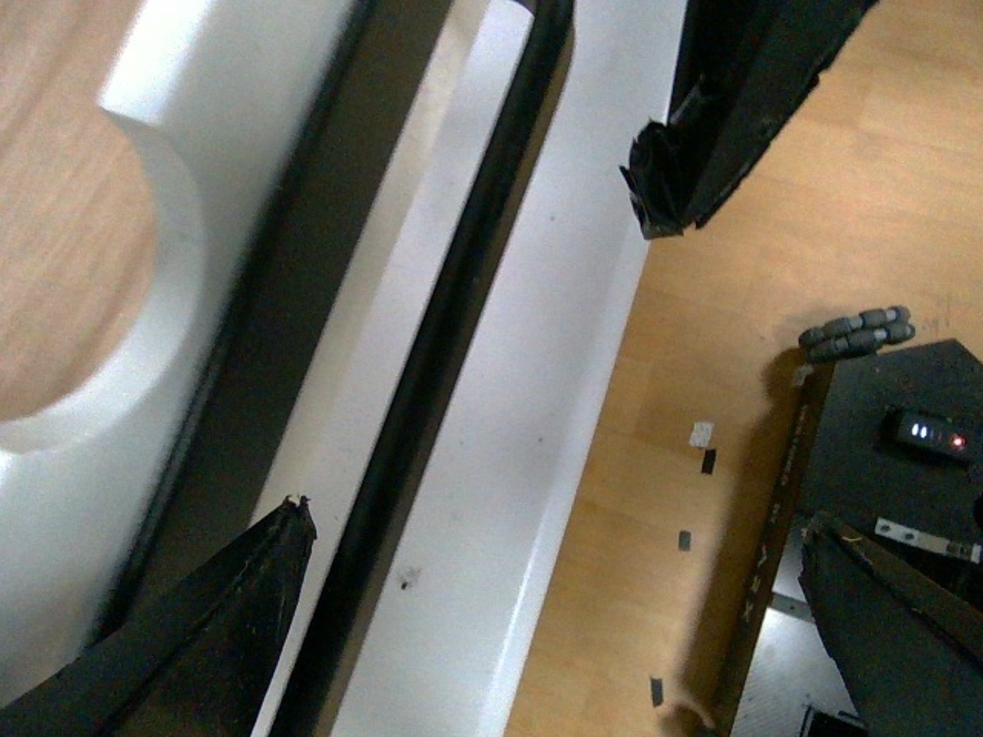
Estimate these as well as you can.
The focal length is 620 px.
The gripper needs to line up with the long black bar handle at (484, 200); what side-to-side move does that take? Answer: left 1.0 cm
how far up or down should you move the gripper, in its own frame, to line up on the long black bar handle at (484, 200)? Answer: up 4.2 cm
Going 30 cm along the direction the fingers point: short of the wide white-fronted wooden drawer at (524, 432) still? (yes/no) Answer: no
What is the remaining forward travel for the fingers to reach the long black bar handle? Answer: approx. 3.4 cm
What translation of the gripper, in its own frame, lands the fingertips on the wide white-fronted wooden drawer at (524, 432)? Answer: right 0.5 cm, down 8.0 cm and forward 13.6 cm
